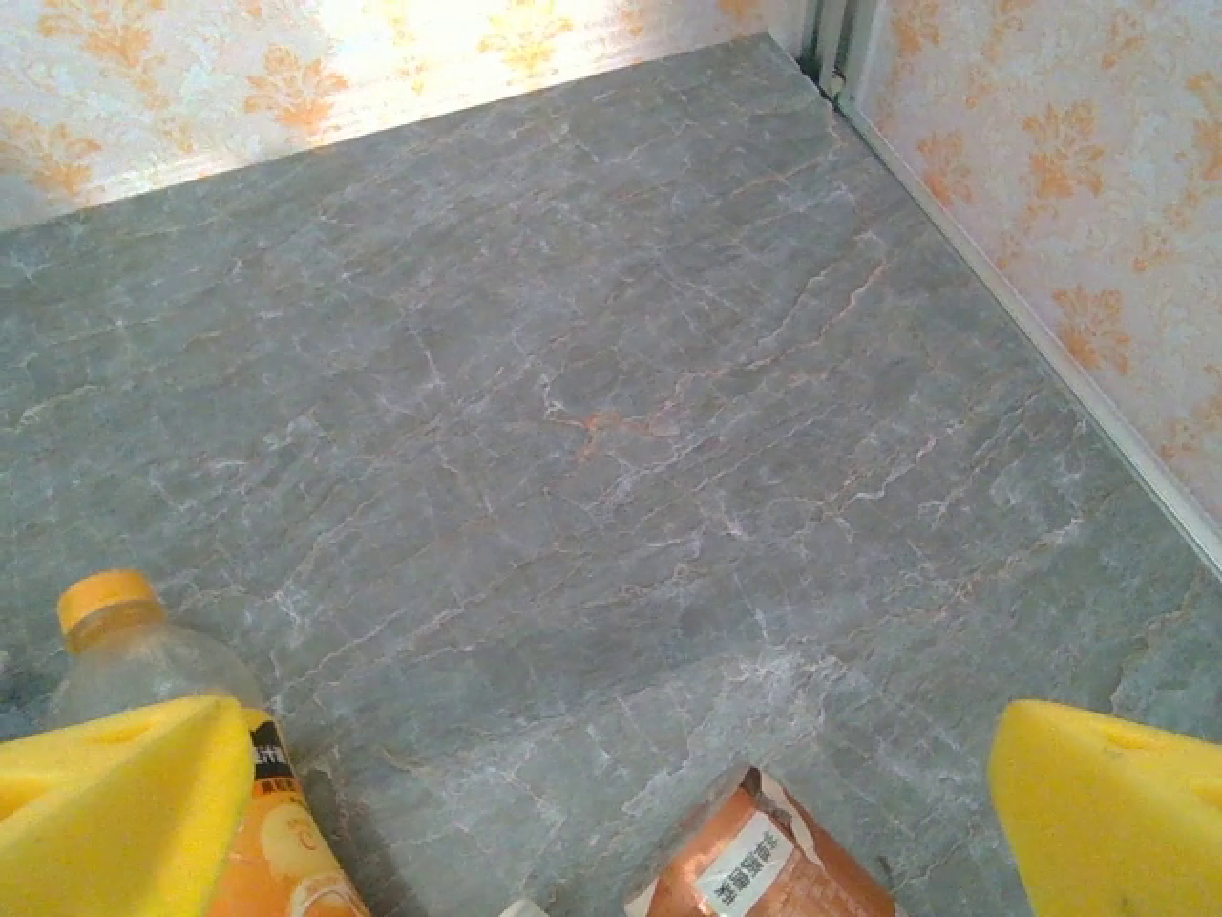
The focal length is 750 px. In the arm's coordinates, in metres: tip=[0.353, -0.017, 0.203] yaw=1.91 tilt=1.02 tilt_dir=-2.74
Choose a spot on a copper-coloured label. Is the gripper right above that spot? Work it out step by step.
Copper-coloured label: pixel (764, 870)
Going straight down, the gripper lands at: (666, 834)
Error right in the image ≈ 0.025 m
Error up in the image ≈ -0.009 m
Image right, in the arm's axes = (cos(yaw), sin(yaw)) = (cos(1.91), sin(1.91)) = (-0.333, 0.943)
Image up, in the arm's axes = (-sin(yaw), cos(yaw)) = (-0.943, -0.333)
Move = error right * image right + error up * image up = 0.025 * (-0.333, 0.943) + (-0.009) * (-0.943, -0.333) = (0.000, 0.027) m
New position = tip + move = (0.353, -0.017) + (0.000, 0.027) = (0.353, 0.010) m
Distance to move = sqrt(0.000^2 + 0.027^2) = 0.027 m
Lined up (within 0.02 m)? 0.027 >= 0.02, so no
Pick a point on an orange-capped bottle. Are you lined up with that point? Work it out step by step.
Orange-capped bottle: pixel (134, 640)
Going straight down, the gripper lands at: (666, 834)
Error right in the image ≈ -0.181 m
Error up in the image ≈ 0.059 m
Image right, in the arm's axes = (cos(yaw), sin(yaw)) = (cos(1.91), sin(1.91)) = (-0.333, 0.943)
Image up, in the arm's axes = (-sin(yaw), cos(yaw)) = (-0.943, -0.333)
Move = error right * image right + error up * image up = -0.181 * (-0.333, 0.943) + 0.059 * (-0.943, -0.333) = (0.005, -0.190) m
New position = tip + move = (0.353, -0.017) + (0.005, -0.190) = (0.358, -0.207) m
Distance to move = sqrt(0.005^2 + (-0.190)^2) = 0.190 m
Lined up (within 0.02 m)? 0.190 >= 0.02, so no
